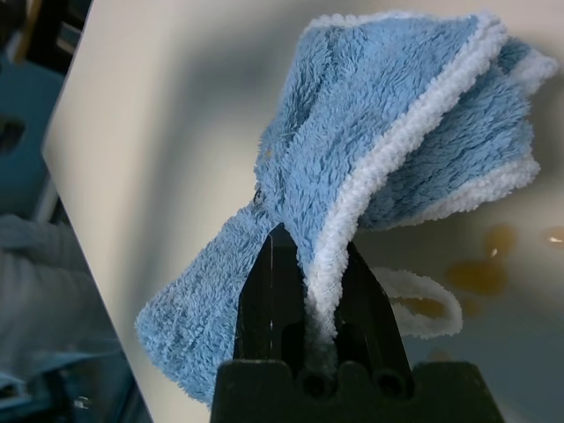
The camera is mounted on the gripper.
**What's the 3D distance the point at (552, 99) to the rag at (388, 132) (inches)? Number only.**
3.1

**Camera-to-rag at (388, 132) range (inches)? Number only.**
3.5

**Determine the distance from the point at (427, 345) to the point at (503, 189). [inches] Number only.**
3.0

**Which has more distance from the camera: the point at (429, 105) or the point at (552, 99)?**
point at (552, 99)

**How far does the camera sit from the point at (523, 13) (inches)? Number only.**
5.1

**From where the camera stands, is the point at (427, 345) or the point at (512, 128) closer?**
point at (512, 128)

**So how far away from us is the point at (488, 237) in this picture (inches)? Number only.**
5.1

